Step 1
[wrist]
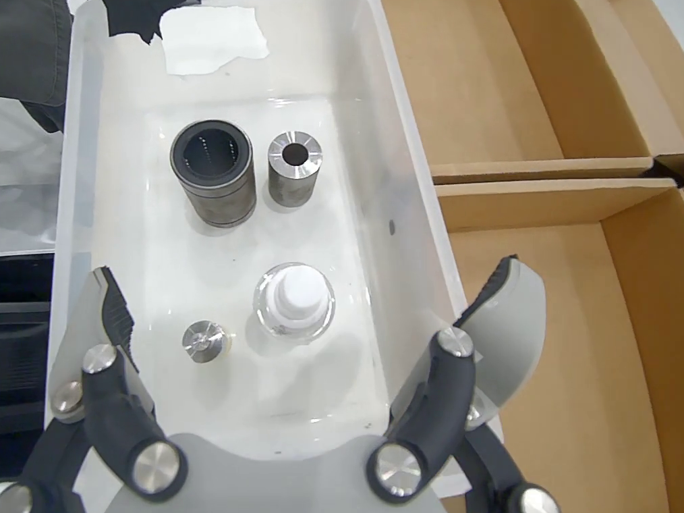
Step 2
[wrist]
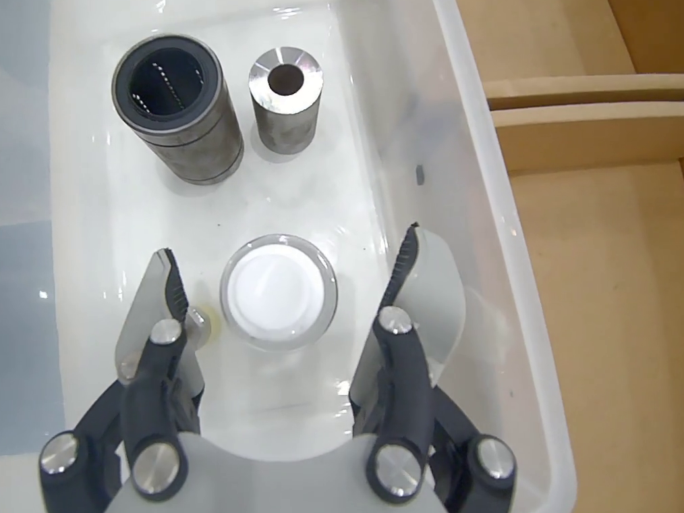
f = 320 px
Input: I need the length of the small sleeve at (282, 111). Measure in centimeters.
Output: 6.0 cm
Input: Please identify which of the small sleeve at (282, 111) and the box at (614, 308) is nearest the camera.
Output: The small sleeve
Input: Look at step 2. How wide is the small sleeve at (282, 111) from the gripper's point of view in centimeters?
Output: 3.4 cm
